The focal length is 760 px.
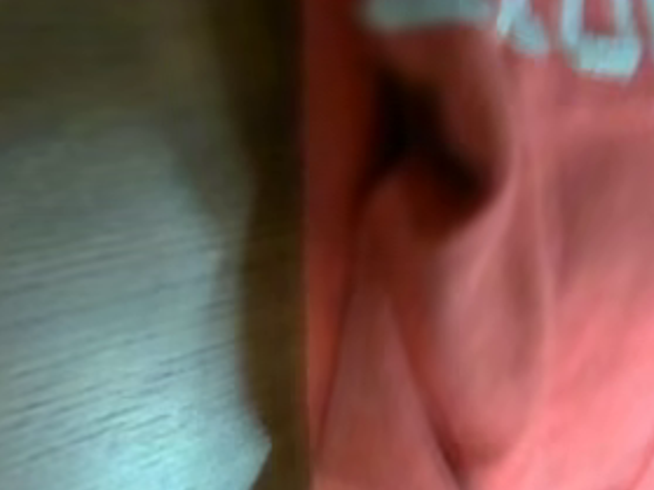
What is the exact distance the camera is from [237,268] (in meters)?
0.122

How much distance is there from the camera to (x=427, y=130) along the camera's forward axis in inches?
4.27

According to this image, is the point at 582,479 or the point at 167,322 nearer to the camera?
the point at 167,322

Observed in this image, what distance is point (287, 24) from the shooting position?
11.7cm

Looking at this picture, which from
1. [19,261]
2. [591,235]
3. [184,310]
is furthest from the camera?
[591,235]

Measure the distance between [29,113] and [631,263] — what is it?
0.117 m

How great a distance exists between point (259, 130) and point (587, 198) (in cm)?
6.1

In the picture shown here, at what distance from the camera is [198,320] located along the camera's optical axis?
120mm

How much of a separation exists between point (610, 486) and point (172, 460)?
11.3cm

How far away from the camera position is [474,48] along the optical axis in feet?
0.333

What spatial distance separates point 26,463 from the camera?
0.344 ft

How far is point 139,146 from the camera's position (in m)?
0.105

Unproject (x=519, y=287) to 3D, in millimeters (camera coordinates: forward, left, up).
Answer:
(122, -31, -7)

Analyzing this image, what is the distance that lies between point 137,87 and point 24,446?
5.2 centimetres

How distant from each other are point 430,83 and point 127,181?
0.044 m

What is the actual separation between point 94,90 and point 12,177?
1.5 cm

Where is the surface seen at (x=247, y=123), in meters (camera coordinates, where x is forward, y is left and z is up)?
(0.116, 0.012, 0.018)

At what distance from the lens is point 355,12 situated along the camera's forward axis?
10.3 cm

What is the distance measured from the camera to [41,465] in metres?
0.107

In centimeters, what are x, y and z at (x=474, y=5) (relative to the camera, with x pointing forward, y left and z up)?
(9.9, -1.9, 3.1)

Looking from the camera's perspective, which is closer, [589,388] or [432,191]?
[432,191]

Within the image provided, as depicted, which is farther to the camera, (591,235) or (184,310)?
(591,235)

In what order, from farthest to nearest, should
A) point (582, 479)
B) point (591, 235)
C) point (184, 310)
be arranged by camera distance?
point (582, 479) → point (591, 235) → point (184, 310)
